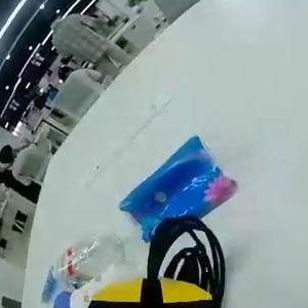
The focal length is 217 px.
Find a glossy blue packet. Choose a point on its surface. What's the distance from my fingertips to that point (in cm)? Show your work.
Where the fingertips would meet: pixel (168, 274), depth ≈ 12.8 cm
Glossy blue packet: pixel (178, 188), depth ≈ 25.5 cm
Ahead = object depth − fingertip depth = 25.5 − 12.8 = 12.7 cm
Right of the fingertips ≈ 2.1 cm
Down from the fingertips ≈ -5.3 cm
Straight-line distance = √(ahead² + right² + down²) = √(12.7² + 2.1² + (-5.3)²) = 13.9 cm
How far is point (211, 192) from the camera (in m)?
0.224
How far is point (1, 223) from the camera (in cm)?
468.7
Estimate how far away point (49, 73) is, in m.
2.533
